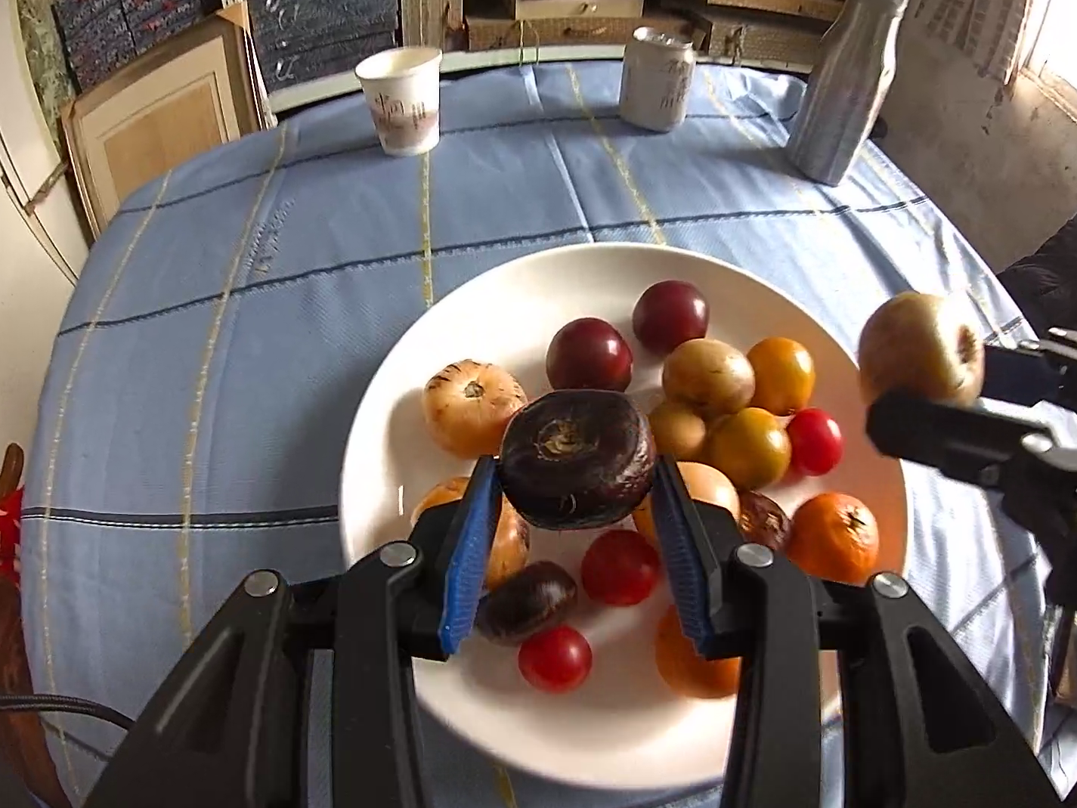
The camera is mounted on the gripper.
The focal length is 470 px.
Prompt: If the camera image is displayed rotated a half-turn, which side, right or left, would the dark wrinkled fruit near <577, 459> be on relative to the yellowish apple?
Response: right

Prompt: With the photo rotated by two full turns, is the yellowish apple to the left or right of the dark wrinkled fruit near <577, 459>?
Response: right

